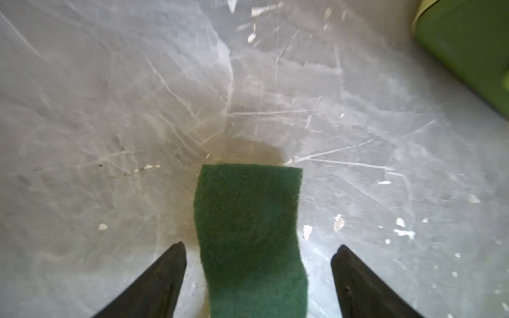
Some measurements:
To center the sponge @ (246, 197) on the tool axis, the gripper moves 0.6 cm to the left and 1.8 cm up.
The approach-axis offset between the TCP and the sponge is 2.3 cm.
